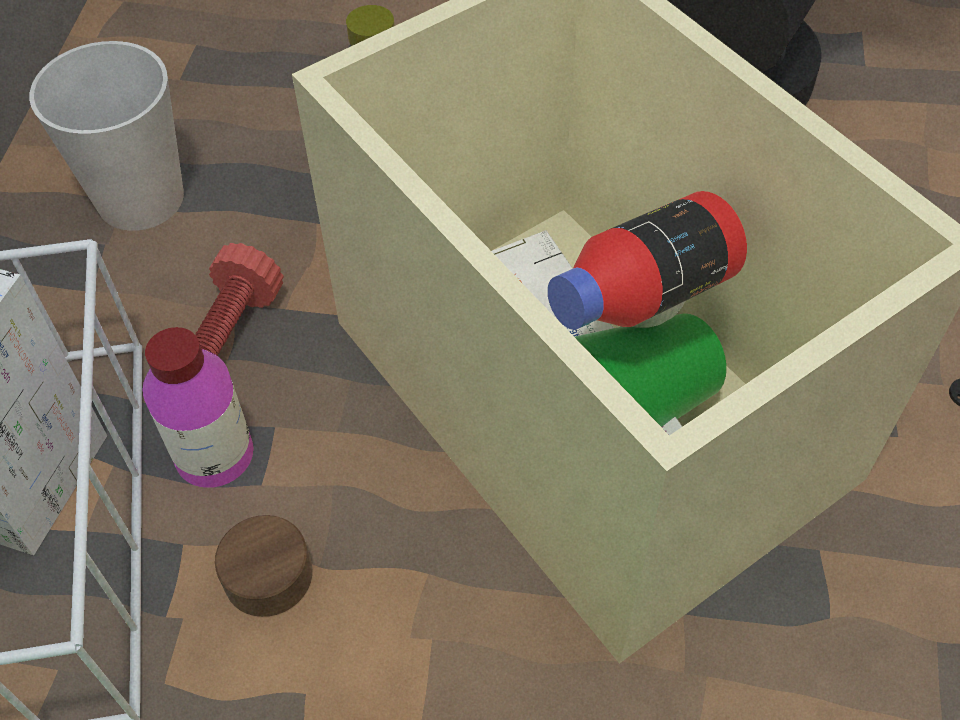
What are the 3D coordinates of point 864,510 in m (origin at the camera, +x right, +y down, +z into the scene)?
(0.236, 0.092, 0.696)

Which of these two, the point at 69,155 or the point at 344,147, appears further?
the point at 69,155

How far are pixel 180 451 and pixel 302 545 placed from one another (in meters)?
0.095

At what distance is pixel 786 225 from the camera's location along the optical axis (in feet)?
2.059

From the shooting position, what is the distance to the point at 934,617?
656mm

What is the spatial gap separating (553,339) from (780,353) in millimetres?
246

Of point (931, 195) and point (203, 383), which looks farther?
point (931, 195)

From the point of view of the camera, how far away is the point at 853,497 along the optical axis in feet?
2.302

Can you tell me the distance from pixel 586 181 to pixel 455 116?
13.5 centimetres

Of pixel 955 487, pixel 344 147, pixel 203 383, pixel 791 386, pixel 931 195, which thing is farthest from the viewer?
pixel 931 195

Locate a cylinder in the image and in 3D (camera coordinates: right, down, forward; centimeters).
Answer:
(264, 565), at (-12.3, 11.8, 65.0)

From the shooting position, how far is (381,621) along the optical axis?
65.9 centimetres

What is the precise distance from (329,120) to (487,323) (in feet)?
0.464

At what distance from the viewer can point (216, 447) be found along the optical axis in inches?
26.70

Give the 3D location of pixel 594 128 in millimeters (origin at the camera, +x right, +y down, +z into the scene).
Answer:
(75, -152, 745)

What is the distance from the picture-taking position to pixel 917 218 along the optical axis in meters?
0.542

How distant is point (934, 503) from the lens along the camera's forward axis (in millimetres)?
699

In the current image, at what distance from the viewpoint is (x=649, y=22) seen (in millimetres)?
639
